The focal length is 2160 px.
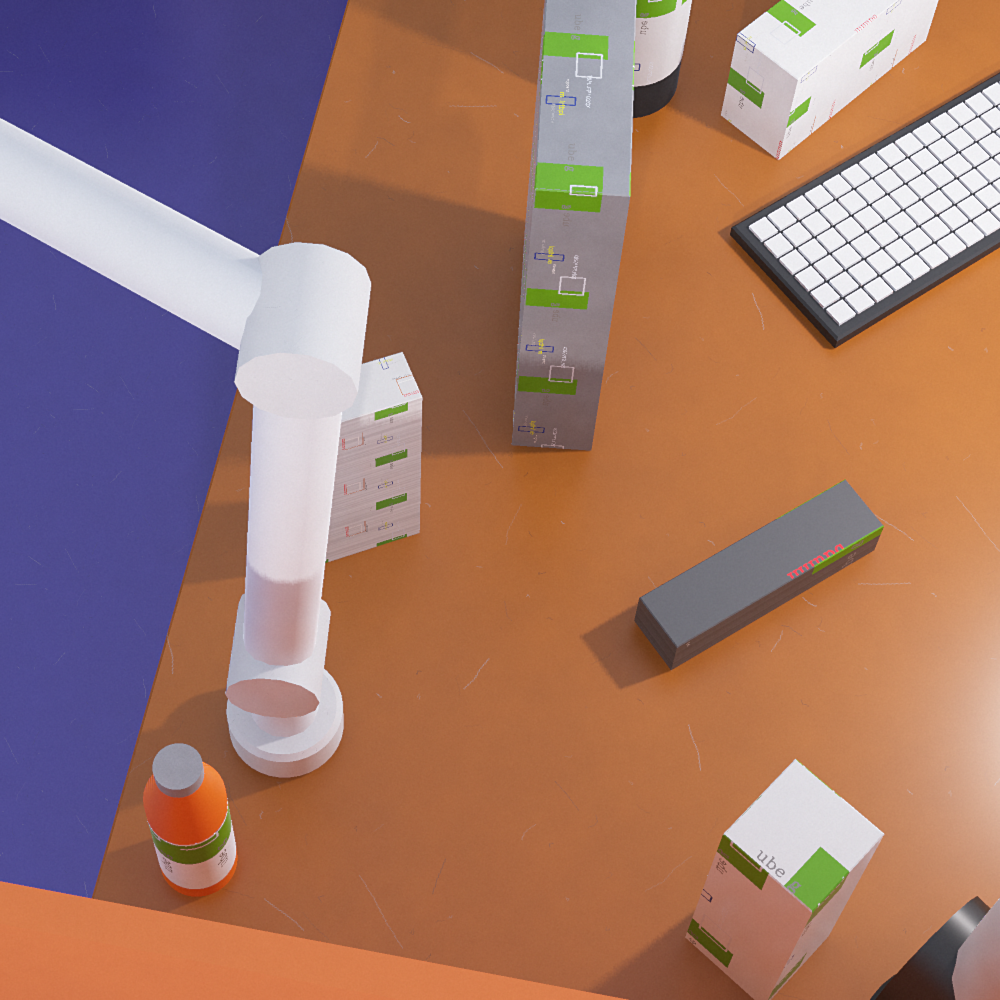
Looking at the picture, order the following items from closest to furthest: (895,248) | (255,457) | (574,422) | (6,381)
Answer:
(255,457) → (574,422) → (895,248) → (6,381)

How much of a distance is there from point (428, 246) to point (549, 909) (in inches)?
21.50

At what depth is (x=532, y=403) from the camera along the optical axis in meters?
1.56

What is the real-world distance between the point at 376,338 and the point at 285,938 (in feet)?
2.36

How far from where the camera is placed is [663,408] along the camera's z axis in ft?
5.36

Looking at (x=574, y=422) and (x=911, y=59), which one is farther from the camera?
(x=911, y=59)

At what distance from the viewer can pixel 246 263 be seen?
1063 millimetres

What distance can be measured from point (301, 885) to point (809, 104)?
74.1 cm

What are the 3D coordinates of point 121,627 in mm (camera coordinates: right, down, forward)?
(-422, 142, 2415)

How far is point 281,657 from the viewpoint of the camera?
1.34 metres

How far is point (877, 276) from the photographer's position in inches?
66.34

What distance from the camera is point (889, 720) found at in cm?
151.5

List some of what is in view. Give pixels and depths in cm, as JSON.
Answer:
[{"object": "bottle", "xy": [190, 822], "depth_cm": 132.7}]

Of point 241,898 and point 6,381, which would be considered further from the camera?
point 6,381

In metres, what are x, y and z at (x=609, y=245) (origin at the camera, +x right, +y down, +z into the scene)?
(0.070, -0.163, 1.389)

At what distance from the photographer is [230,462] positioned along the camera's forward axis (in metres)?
1.59

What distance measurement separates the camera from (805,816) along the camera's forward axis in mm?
1272

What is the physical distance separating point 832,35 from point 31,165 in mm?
795
